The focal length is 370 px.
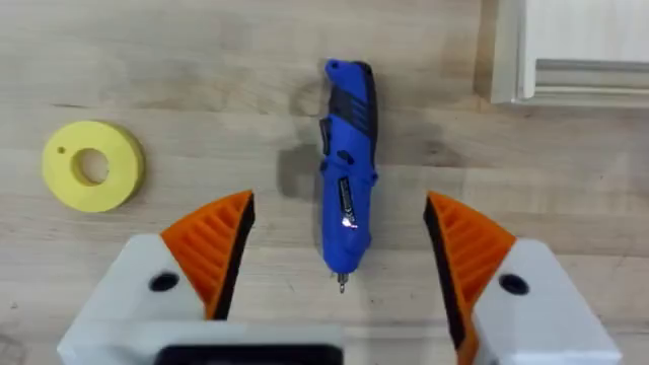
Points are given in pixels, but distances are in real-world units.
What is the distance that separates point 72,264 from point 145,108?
18.1 cm

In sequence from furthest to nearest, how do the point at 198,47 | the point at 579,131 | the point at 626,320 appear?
the point at 626,320
the point at 579,131
the point at 198,47

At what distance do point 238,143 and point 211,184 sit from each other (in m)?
0.05

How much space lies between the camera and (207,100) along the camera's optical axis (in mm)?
373

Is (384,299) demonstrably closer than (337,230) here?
No

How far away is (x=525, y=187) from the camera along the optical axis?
1.317ft

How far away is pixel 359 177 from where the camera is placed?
35.0 centimetres

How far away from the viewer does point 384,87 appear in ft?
1.25

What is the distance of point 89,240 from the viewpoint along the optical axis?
385 millimetres

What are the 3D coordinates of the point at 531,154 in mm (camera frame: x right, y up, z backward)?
(218, 23, -397)

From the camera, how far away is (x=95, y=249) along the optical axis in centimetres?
38.6

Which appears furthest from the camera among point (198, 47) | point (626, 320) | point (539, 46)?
point (626, 320)

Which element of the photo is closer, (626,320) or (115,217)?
(115,217)

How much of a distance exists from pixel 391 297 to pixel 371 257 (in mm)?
53

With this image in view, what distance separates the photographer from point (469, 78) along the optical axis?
38.4 centimetres

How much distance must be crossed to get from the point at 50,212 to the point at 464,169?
17.02 inches

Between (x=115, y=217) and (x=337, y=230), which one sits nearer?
(x=337, y=230)

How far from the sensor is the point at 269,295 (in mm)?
404

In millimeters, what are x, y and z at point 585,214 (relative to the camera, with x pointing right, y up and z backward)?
(284, -42, -409)

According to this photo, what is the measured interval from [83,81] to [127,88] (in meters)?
0.04

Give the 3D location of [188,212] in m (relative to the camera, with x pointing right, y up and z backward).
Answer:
(-0.146, -0.037, -0.386)

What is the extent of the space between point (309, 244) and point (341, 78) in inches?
6.93

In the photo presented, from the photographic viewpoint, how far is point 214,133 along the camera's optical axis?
1.238 ft
